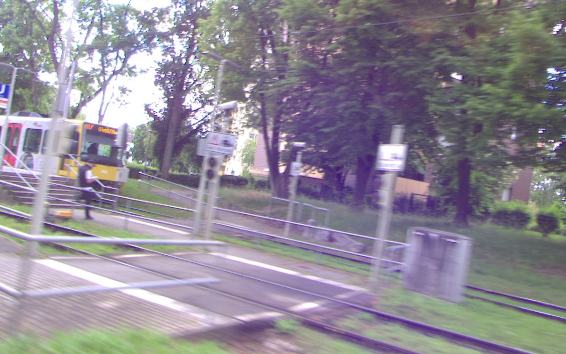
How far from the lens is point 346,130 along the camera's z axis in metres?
18.9

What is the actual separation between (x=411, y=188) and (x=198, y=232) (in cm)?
2247

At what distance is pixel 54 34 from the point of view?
116ft

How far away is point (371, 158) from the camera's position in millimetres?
23064

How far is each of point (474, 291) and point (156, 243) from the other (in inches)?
314

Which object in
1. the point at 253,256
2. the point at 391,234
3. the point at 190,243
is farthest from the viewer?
the point at 391,234

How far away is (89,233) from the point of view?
1300 cm

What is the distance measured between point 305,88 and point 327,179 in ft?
66.6

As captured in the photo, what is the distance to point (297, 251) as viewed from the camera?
14.6m

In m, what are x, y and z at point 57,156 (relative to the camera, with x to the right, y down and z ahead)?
(-3.76, -0.33, 8.17)

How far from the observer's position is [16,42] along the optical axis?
118 ft

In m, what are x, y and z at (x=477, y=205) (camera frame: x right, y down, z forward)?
(8.99, 1.25, 20.77)

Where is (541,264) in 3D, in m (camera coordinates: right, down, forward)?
(8.43, 2.74, 14.52)

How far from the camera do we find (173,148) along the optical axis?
40.0 metres

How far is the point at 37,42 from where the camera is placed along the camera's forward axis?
119ft

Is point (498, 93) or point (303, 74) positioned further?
point (303, 74)

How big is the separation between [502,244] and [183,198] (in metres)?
16.2

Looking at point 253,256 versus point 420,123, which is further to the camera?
point 420,123

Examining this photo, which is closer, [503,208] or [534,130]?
[534,130]

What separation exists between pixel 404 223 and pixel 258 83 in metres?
8.91

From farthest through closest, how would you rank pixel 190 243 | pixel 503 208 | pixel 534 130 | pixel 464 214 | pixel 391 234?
pixel 503 208 → pixel 464 214 → pixel 391 234 → pixel 534 130 → pixel 190 243

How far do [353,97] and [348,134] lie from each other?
1.51m

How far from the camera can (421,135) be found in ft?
68.8
